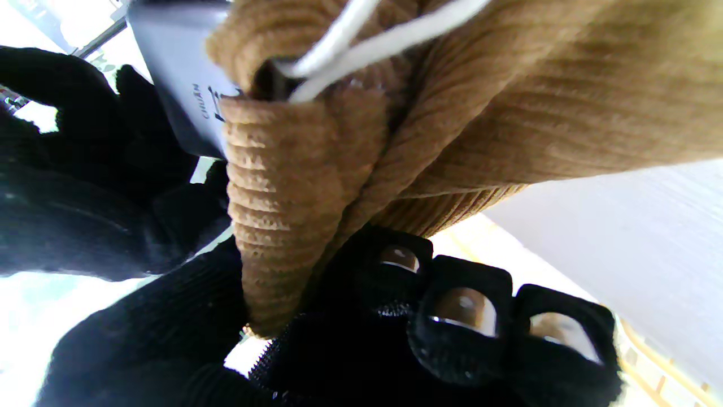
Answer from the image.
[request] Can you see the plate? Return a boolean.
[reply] False
[request] What distance separates the surface at x=555, y=300 from the camera, in centimeters? Digits only.
[reply] 9.3
